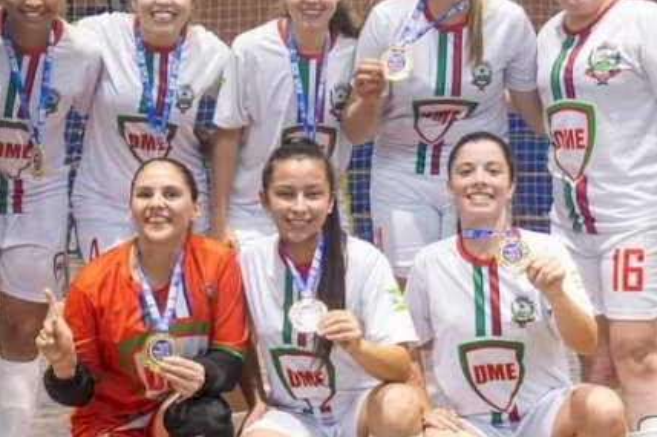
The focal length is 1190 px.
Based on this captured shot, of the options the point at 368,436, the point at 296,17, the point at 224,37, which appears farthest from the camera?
the point at 224,37

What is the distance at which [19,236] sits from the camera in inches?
140

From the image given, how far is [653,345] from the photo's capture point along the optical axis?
3.37 metres

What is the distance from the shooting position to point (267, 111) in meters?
3.72

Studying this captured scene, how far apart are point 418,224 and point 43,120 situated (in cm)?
119

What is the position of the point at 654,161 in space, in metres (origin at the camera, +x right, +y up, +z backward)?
(0.92, 0.16, -3.41)

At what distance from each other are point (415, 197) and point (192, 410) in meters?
1.06

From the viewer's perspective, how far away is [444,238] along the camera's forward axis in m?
3.65

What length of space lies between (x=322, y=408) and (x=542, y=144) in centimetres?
882

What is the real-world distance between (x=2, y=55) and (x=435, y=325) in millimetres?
1498

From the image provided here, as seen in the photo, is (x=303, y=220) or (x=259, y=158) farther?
(x=259, y=158)

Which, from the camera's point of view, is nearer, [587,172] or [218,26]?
[587,172]

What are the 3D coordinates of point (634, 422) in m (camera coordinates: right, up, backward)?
(0.87, -0.58, -3.41)

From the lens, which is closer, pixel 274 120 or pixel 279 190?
pixel 279 190

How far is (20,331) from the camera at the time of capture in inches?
142

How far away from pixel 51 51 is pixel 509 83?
4.66 ft

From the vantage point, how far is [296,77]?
12.0 feet

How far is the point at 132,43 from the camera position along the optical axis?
146 inches

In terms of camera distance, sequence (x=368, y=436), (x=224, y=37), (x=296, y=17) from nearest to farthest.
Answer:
(x=368, y=436)
(x=296, y=17)
(x=224, y=37)

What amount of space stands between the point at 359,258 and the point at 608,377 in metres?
0.96

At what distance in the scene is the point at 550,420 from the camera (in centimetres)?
318

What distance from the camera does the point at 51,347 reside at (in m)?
2.96

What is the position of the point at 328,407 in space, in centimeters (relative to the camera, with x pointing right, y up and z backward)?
(0, -51, -324)
